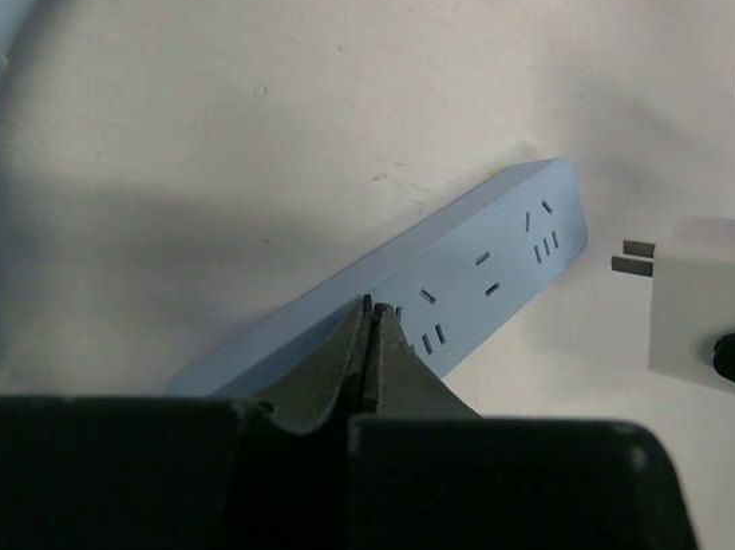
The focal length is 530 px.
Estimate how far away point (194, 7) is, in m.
0.14
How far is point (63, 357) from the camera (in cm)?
13.0
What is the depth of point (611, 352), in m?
0.30
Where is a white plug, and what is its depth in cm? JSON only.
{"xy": [728, 275], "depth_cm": 15.5}
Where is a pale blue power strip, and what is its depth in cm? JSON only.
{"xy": [461, 270], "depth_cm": 17.8}
